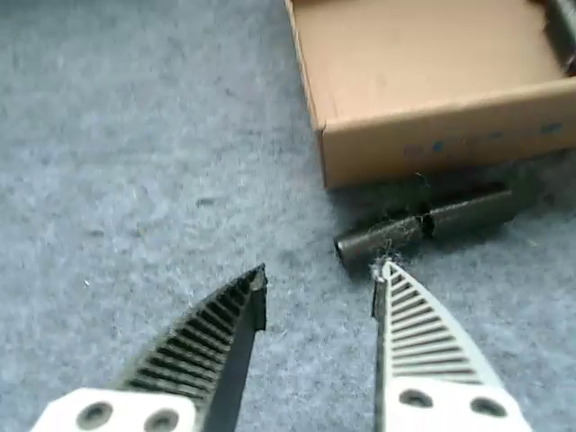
Operator: I want to know how far the point at pixel (432, 220) is from the camera. Answer in mm. Don't use digits.
Robot: one hundred sixty-four millimetres
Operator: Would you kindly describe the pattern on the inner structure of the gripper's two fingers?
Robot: The fingers have a row of parallel ribs with gaps between them.
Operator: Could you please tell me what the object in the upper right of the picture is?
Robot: An open cardboard box
Operator: What's the depth of the point at (509, 200) in this frame in mm? Don't use digits.
Robot: one hundred sixty-four millimetres
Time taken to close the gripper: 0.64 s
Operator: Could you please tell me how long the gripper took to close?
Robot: 0.64 s
Operator: In this image, which is closer: the point at (251, 316) or the point at (267, 159)?
Robot: the point at (251, 316)
Operator: The point at (7, 309) or the point at (342, 413), which one's closer?
Robot: the point at (342, 413)
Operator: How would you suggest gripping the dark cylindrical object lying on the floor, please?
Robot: Close the fingers across its narrow width
